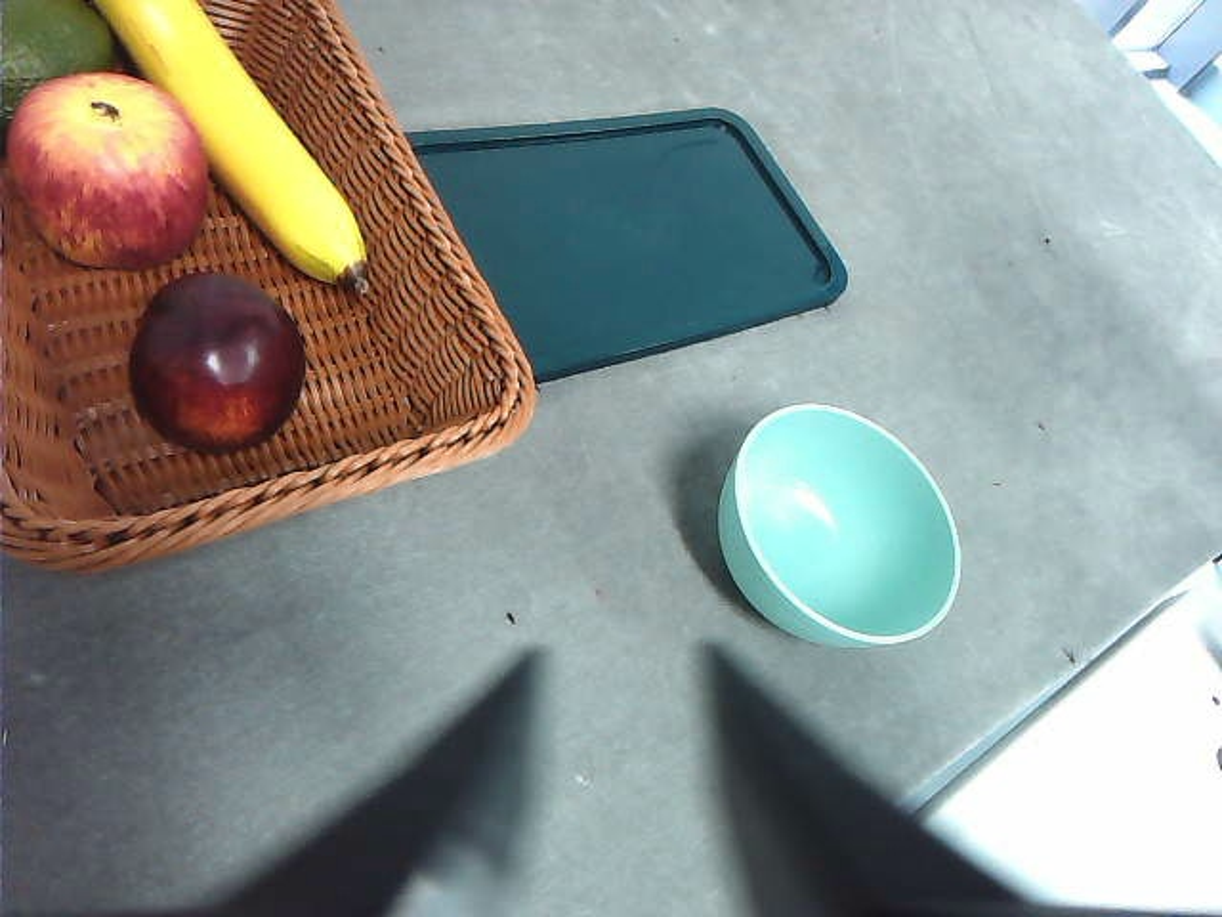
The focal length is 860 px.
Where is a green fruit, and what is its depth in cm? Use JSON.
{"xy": [44, 41], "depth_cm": 34.9}
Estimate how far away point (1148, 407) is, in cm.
63.6
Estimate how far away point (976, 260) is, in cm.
64.3
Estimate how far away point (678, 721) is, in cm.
38.4
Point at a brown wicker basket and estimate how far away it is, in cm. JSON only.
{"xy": [430, 287], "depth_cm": 38.5}
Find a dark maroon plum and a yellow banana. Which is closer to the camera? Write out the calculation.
Dark maroon plum: at (216, 362), depth ≈ 30.6 cm
Yellow banana: at (249, 138), depth ≈ 38.0 cm
Comparison: 30.6 < 38.0
Answer: dark maroon plum
